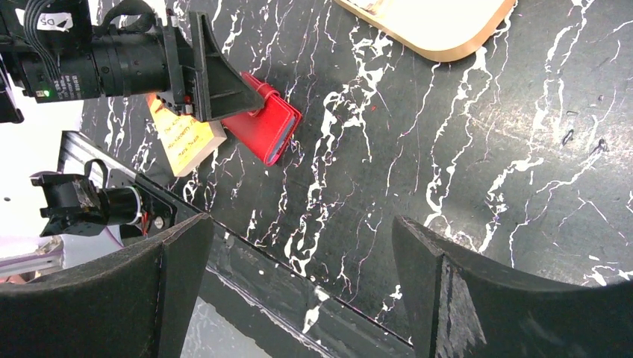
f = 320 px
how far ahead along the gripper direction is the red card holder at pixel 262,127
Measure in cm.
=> 21.5 centimeters.
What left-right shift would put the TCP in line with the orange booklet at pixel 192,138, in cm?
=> Left: 16.5 centimeters.
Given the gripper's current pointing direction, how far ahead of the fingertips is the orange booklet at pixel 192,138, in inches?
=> 10.2 inches.
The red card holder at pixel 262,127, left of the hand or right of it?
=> Left.
